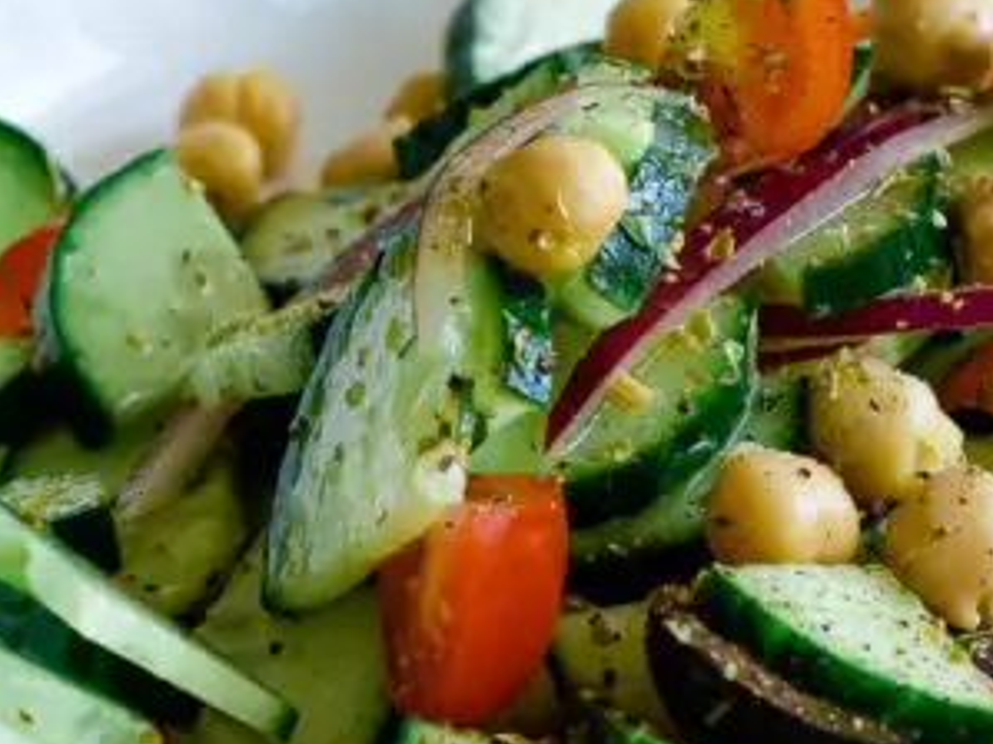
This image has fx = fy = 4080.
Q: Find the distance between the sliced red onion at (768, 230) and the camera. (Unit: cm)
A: 31cm
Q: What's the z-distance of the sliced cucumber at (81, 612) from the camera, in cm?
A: 28cm
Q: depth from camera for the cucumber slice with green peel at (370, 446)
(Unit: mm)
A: 284mm
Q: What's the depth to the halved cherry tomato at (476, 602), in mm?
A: 282mm
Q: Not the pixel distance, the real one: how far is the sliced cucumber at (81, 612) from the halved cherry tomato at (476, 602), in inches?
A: 1in
